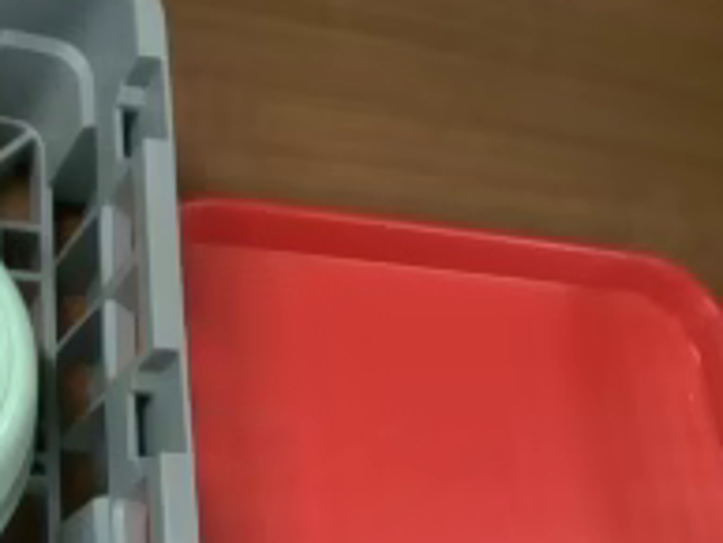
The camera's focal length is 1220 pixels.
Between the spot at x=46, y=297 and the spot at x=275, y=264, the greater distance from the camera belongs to the spot at x=275, y=264.
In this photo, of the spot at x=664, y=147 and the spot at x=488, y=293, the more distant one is the spot at x=664, y=147.
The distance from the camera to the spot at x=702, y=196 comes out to 61.7 cm.
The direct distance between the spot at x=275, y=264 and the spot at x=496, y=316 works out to 10.1 cm.
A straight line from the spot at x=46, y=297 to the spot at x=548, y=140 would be 27.0 cm long.
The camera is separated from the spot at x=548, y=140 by 58.1 cm.
